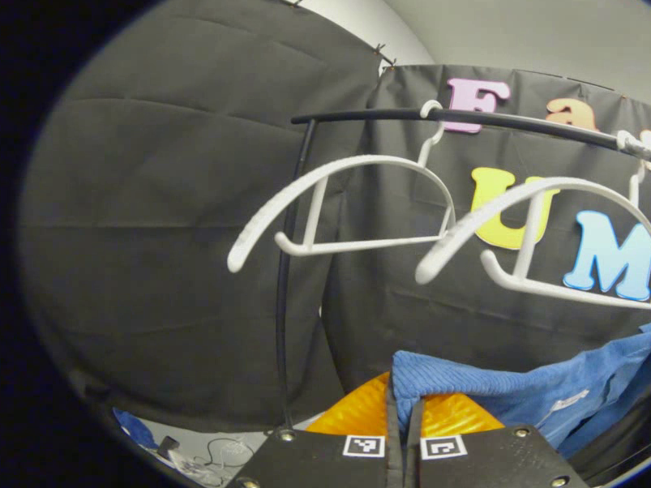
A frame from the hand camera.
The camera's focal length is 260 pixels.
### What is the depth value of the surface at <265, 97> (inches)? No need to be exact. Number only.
33

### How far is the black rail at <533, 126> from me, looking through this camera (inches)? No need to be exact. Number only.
7

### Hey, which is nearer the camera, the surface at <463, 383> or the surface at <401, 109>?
surface at <463, 383>

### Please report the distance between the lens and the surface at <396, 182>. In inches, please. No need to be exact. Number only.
41

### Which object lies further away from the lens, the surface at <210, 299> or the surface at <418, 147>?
surface at <418, 147>

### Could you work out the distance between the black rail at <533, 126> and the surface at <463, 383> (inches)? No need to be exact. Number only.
11

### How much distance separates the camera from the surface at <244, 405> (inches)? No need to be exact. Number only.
38

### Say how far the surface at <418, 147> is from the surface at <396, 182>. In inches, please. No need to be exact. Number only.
9

